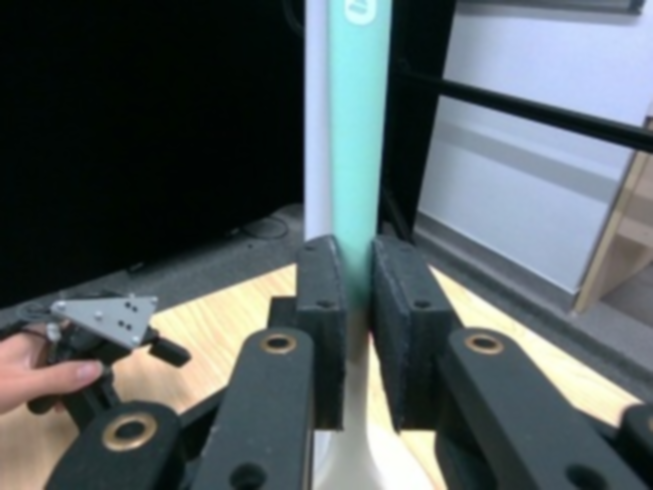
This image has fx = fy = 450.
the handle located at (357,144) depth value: 9 cm
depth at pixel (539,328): 147 cm
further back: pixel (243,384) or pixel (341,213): pixel (341,213)
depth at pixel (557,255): 152 cm
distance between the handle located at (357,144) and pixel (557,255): 163 cm
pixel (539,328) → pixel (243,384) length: 160 cm
